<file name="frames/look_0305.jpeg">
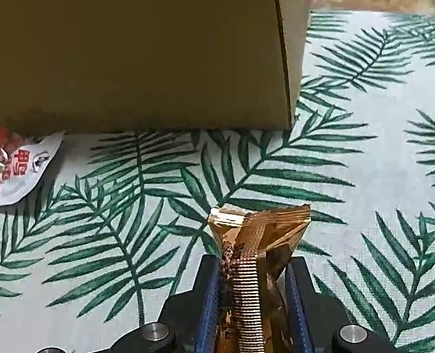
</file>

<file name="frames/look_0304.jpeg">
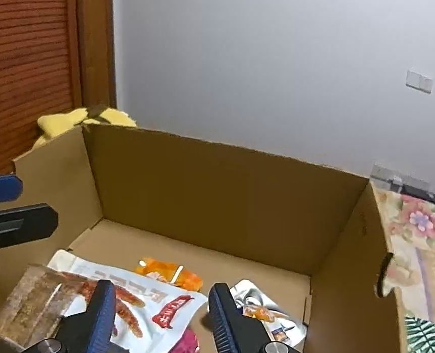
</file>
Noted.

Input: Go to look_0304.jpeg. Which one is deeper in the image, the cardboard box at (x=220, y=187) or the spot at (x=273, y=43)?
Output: The spot at (x=273, y=43)
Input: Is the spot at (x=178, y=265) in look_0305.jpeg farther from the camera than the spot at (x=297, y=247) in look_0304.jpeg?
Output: No
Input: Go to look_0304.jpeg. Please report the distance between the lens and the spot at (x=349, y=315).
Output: 18.3 centimeters
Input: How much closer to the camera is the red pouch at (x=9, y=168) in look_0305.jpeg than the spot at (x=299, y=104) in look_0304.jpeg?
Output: 156.7 centimeters
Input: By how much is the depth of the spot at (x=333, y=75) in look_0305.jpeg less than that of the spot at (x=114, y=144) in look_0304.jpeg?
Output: 8.7 centimeters
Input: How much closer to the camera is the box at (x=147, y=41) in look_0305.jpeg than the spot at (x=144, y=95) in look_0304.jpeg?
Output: 191.5 centimeters
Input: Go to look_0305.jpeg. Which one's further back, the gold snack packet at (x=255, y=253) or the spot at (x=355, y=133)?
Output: The spot at (x=355, y=133)
